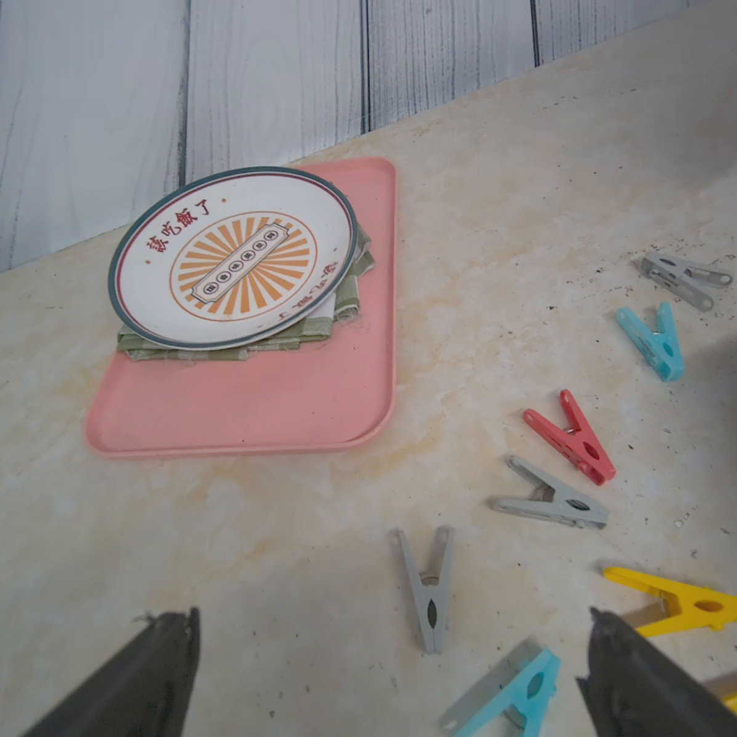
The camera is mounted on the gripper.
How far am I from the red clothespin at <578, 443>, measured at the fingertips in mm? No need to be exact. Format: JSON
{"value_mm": 178}
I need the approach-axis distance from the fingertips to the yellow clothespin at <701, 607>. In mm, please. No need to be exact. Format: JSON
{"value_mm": 65}
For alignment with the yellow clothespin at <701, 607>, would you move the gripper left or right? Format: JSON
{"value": "right"}
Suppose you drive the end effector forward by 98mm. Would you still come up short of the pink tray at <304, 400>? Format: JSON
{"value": true}
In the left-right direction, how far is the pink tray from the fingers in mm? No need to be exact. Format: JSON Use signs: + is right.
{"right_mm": -46}
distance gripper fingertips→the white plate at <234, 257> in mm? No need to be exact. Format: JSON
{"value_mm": 314}
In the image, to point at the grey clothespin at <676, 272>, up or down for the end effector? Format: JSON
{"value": "up"}
